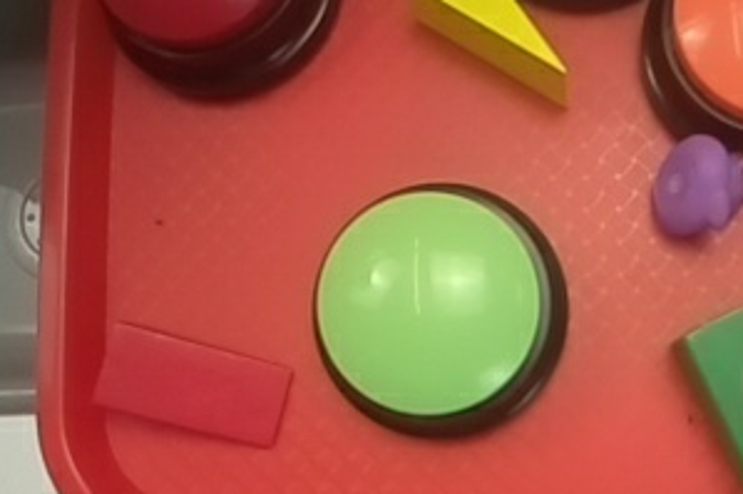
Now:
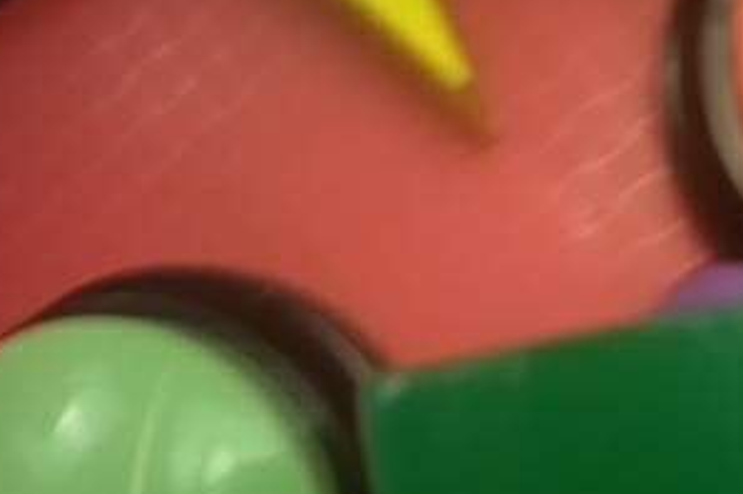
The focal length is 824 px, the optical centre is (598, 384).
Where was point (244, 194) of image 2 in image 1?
[443, 157]
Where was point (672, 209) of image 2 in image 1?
[657, 130]
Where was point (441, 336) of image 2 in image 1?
[555, 210]
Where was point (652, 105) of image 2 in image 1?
[639, 82]
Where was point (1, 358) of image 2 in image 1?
[369, 227]
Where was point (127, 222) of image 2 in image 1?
[382, 180]
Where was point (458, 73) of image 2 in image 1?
[562, 70]
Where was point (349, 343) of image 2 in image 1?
[516, 213]
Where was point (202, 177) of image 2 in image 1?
[420, 152]
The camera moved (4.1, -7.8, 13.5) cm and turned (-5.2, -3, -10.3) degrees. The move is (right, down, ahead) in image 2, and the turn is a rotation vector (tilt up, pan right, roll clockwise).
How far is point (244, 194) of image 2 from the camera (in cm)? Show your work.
Same point in image 1: (443, 157)
Lens distortion: small
Without the rotation = (443, 157) rotated by (5.2, 3, 10.3) degrees = (534, 56)
Parallax in x = 534 − 244 = 290 px
Pixels from centre = 534 − 598 = -64 px
Depth = (focal length × move right − pixels from centre × move ahead) ÷ parallax = (824 × 4.1 − (-64) × 13.5) ÷ 290 = (3378.4 − (-864)) ÷ 290 = 4242.4 ÷ 290 = 14.6 cm
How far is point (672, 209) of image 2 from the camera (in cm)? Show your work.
Same point in image 1: (657, 130)
Lens distortion: small
Without the rotation = (657, 130) rotated by (5.2, 3, 10.3) degrees = (756, 63)
Parallax in y = 63 − 209 = -146 px
Pixels from centre = 63 − 384 = -321 px
Depth = (focal length × move down − pixels from centre × move ahead) ÷ parallax = (824 × (-7.8) − (-321) × 13.5) ÷ (-146) = (-6427.2 − (-4333.5)) ÷ (-146) = -2093.7 ÷ (-146) = 14.3 cm
